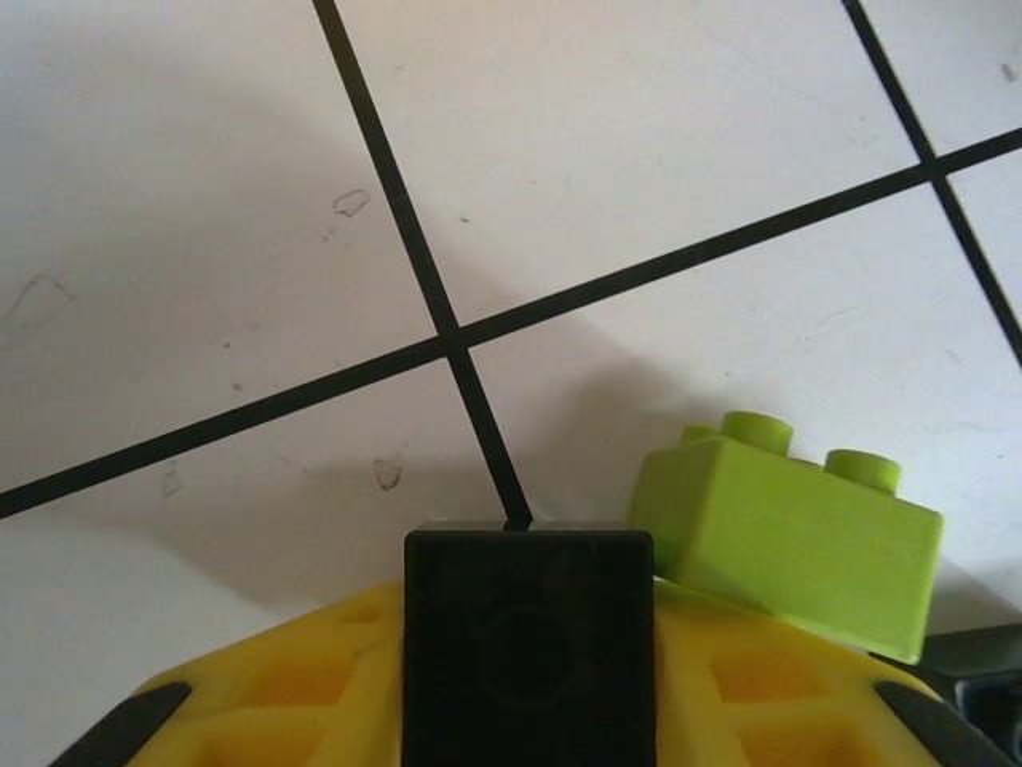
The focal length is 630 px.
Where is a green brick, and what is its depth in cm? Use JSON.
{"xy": [791, 536], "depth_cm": 7.8}
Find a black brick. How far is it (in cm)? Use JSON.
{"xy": [527, 641], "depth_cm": 7.6}
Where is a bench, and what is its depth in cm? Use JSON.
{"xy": [639, 144], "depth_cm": 11.8}
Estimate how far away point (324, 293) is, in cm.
11.0
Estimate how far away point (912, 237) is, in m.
0.120
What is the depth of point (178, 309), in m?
0.107
